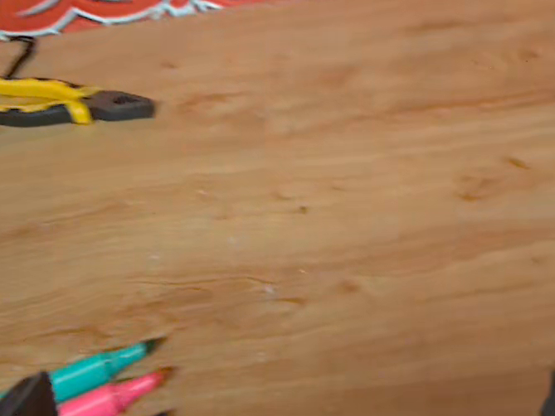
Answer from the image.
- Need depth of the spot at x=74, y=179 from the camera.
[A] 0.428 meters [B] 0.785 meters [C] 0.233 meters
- [A]
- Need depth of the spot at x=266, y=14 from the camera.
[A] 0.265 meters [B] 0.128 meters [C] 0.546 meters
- [C]
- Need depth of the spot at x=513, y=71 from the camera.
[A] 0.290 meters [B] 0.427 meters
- [B]
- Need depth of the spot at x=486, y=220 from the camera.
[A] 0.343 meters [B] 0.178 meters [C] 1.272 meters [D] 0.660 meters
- [A]
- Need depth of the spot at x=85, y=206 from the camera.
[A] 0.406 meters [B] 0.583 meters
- [A]
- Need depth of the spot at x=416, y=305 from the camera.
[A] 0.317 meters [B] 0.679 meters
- [A]
